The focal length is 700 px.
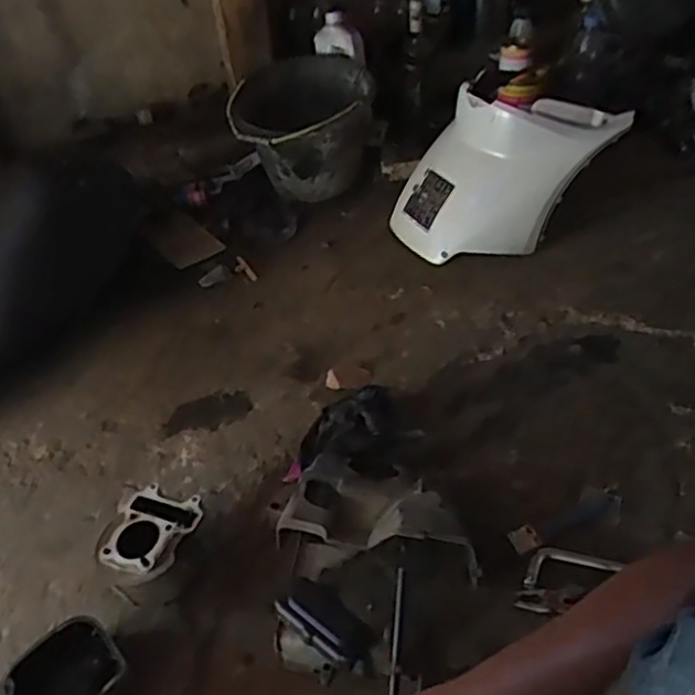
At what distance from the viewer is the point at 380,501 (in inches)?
32.99

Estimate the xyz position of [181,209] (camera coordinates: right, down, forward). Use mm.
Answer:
(-350, -292, 1468)

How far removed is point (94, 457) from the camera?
3.354 feet

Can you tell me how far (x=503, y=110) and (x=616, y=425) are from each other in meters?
0.527

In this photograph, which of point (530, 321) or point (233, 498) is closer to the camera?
point (233, 498)

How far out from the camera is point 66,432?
1090 millimetres

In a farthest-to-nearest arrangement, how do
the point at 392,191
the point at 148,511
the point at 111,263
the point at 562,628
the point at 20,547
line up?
the point at 392,191, the point at 111,263, the point at 20,547, the point at 148,511, the point at 562,628

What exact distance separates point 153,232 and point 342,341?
20.89 inches

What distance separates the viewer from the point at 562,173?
116.2 cm

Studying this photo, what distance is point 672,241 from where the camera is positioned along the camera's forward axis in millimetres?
1186

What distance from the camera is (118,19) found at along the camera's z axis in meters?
1.403

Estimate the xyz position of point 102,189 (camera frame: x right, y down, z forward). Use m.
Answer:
(-0.438, -0.283, 1.243)

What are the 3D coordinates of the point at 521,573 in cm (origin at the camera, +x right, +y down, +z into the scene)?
(20.4, 26.5, 81.8)

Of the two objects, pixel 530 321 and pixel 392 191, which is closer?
pixel 530 321

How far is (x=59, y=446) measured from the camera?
1.076 meters

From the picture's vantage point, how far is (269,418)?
1.026 metres

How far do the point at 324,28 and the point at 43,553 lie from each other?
1118 millimetres

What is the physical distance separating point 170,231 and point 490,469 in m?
0.837

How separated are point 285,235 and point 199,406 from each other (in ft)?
1.404

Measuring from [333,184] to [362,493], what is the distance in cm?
74.3

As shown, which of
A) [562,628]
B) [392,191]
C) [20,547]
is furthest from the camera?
[392,191]

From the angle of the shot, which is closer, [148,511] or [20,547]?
[148,511]

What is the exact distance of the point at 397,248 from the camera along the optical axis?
125.7 centimetres
